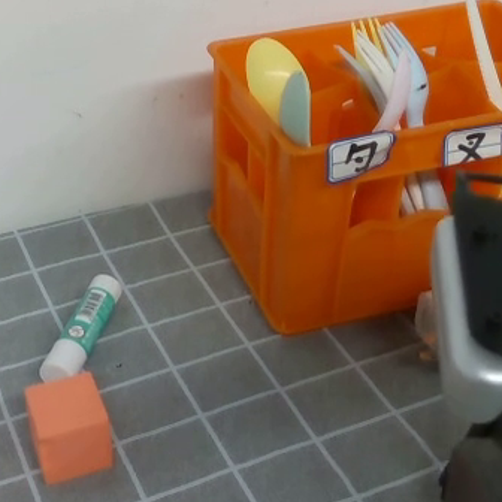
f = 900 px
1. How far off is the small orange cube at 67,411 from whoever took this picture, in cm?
45.9 centimeters
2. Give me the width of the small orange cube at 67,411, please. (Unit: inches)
1.5 inches
